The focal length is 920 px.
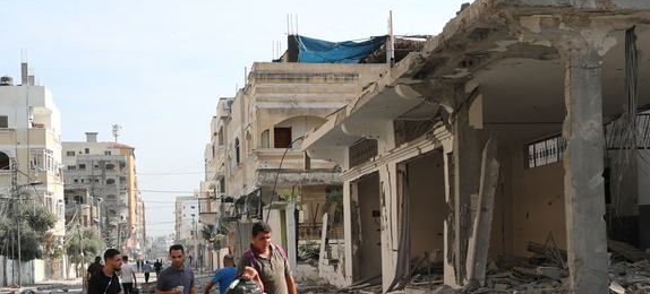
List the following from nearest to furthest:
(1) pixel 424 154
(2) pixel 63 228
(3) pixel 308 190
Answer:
(1) pixel 424 154 → (3) pixel 308 190 → (2) pixel 63 228

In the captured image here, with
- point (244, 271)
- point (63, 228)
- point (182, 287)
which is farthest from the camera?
point (63, 228)

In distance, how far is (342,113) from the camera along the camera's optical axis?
1900 cm

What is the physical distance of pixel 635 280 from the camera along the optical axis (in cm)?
1149

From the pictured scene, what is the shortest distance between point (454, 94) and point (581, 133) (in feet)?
15.3

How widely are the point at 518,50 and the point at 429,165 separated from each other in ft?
28.4

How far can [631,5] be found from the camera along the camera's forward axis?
10.4m

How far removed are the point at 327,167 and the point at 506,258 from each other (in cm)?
1918

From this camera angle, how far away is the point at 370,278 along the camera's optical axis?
891 inches

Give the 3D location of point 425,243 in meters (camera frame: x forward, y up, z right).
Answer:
(20.31, -2.14, 2.21)

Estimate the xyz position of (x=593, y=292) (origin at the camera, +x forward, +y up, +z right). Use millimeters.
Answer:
(10150, -1605, 2959)

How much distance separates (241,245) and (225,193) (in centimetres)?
1201

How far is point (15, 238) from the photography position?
175ft

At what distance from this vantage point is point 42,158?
197 ft

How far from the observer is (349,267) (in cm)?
2405

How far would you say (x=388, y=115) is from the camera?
18273mm

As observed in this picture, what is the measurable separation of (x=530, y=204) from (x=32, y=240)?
4136cm

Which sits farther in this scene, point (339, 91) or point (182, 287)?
point (339, 91)

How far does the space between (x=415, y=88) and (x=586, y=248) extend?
16.7 ft

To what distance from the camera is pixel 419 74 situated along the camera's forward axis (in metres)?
13.8

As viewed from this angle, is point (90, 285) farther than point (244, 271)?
Yes

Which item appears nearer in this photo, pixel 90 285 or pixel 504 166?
pixel 90 285

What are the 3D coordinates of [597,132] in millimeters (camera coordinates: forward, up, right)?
(10434, 154, 3051)
